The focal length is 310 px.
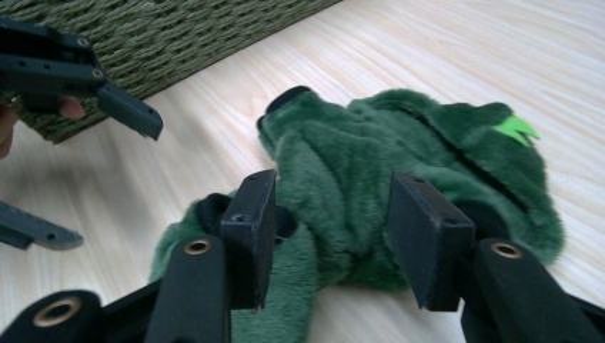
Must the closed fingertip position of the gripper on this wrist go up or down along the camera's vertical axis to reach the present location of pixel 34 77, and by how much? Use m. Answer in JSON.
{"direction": "up", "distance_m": 0.058}

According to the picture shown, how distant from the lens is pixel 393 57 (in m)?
0.28

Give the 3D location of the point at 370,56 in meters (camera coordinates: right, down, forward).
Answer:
(0.064, -0.107, 0.288)

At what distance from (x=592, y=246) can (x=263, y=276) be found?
0.20m

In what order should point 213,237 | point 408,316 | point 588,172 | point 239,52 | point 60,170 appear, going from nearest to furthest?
point 213,237, point 408,316, point 588,172, point 60,170, point 239,52

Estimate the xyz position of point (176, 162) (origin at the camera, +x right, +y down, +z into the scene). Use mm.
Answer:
(-100, -7, 247)

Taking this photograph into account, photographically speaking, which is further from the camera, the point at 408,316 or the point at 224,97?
the point at 224,97

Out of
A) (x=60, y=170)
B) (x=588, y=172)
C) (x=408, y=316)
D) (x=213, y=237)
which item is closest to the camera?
(x=213, y=237)

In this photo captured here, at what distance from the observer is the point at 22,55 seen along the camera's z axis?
0.18 meters

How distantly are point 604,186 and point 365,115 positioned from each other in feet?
0.51

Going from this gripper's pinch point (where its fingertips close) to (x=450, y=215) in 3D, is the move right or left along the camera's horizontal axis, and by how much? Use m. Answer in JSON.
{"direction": "right", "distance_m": 0.026}

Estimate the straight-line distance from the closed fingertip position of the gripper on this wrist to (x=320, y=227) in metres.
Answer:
0.05

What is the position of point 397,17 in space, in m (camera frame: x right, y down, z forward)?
(0.098, -0.157, 0.317)

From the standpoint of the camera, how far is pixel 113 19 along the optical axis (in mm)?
236

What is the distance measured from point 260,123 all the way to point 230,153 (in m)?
0.04

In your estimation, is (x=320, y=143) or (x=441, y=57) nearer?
(x=320, y=143)

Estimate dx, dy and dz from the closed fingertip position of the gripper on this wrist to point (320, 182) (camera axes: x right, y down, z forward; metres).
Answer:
(0.001, -0.001, 0.053)

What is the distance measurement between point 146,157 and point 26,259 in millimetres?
105

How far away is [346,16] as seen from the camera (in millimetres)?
330

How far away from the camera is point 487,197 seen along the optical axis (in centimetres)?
16.1

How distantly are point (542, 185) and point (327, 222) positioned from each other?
4.81 inches

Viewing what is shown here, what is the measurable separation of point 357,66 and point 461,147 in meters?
0.14

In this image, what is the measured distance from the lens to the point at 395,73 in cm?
27.2

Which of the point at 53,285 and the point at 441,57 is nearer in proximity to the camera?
the point at 53,285

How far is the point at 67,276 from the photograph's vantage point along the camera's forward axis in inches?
8.07

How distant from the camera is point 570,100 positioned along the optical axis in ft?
0.77

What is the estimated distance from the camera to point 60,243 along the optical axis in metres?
0.15
